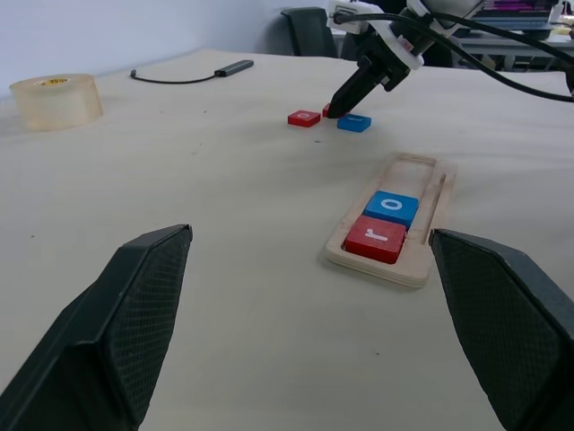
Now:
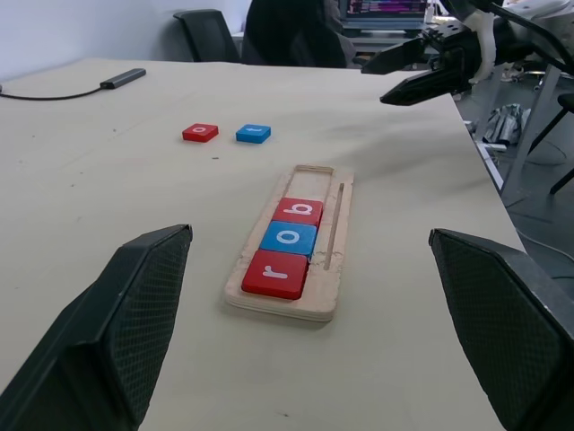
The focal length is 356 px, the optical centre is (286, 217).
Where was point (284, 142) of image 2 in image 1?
[384, 132]
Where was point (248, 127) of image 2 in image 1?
[350, 117]
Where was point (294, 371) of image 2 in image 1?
[388, 325]
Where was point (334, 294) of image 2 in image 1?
[431, 266]
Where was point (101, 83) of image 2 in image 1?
[215, 71]
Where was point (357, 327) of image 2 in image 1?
hidden
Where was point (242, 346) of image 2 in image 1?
[340, 297]
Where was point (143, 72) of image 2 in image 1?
[251, 63]
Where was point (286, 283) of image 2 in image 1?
[386, 248]
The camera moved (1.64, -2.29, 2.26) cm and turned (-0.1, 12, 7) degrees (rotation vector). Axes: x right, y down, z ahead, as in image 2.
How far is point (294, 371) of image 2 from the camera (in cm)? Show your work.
Same point in image 1: (388, 325)
Lens distortion: small
Without the rotation = (388, 325) rotated by (0.1, -12, -7) degrees = (323, 312)
Shift in y = 312 − 371 = -59 px
Pixels from centre = 312 − 217 = 95 px
Depth = (focal length × move down − pixels from centre × move ahead) / shift = (356 × (-2.29) − 95 × 2.26) / (-59) = (-815.24 − 214.7) / (-59) = -1029.94 / (-59) = 17.5 cm
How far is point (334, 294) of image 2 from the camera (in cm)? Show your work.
Same point in image 1: (431, 266)
Lens distortion: small
Without the rotation = (431, 266) rotated by (0.1, -12, -7) degrees = (354, 250)
Shift in y = 250 − 294 = -44 px
Pixels from centre = 250 − 217 = 33 px
Depth = (focal length × move down − pixels from centre × move ahead) / shift = (356 × (-2.29) − 33 × 2.26) / (-44) = (-815.24 − 74.58) / (-44) = -889.82 / (-44) = 20.2 cm
